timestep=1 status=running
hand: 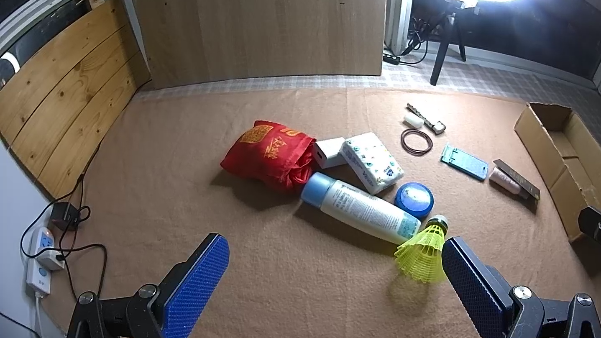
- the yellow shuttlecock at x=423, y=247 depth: 245 millimeters
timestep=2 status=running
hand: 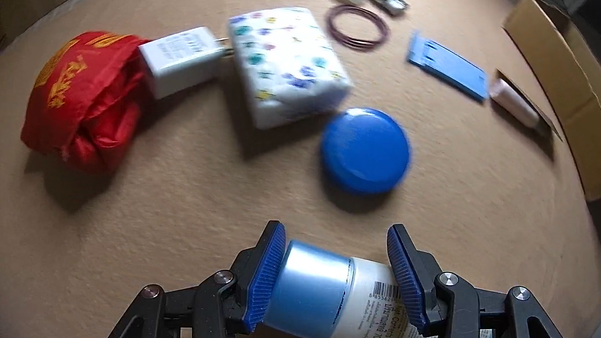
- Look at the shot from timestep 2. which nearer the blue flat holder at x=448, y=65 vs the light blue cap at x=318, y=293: the light blue cap
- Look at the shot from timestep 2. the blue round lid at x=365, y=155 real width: 50 millimeters
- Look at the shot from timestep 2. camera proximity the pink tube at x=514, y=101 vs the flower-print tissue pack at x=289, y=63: the flower-print tissue pack
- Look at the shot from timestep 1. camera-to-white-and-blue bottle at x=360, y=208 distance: 288 millimeters
